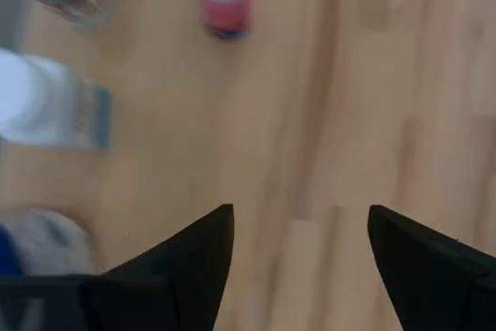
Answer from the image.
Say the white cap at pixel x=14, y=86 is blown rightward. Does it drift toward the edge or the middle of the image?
The middle
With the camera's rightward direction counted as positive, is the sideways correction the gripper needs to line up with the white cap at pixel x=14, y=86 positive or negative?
Negative
